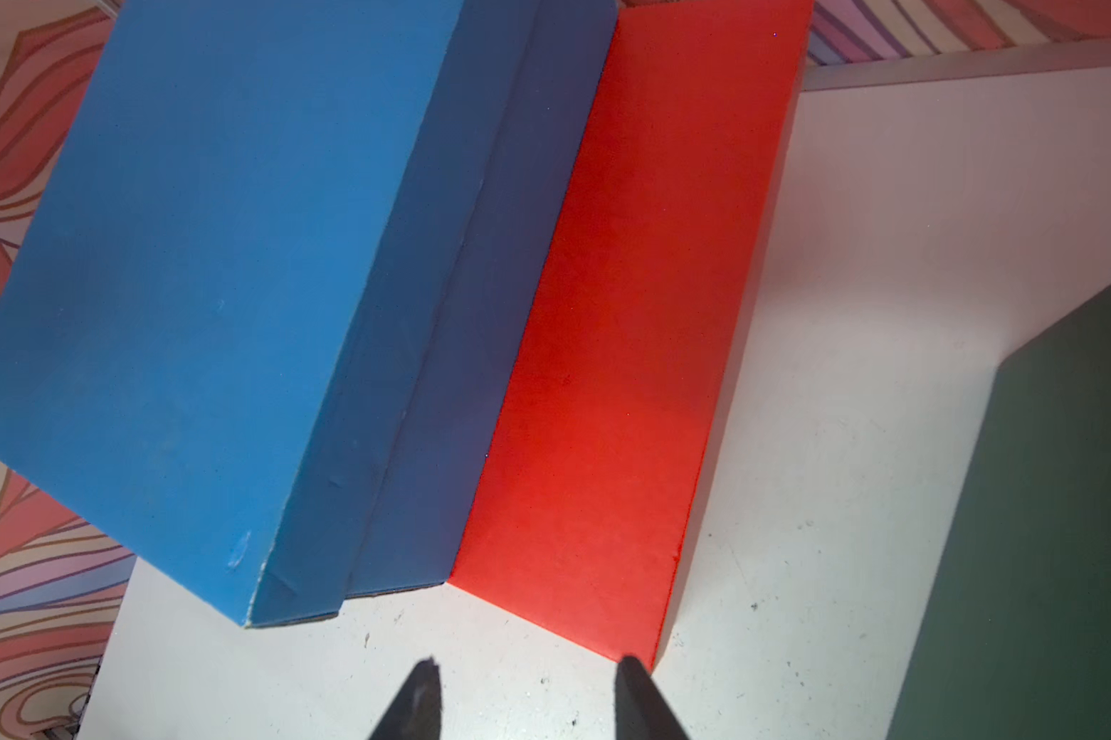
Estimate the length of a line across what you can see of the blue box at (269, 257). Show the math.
Physical size ≈ 27.1 cm
Endpoints: (46, 189), (519, 333)
Size in pixels = √((519 − 46)² + (333 − 189)²) = 494 px
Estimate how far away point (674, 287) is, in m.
0.247
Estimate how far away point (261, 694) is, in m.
0.422
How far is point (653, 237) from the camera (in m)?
0.258
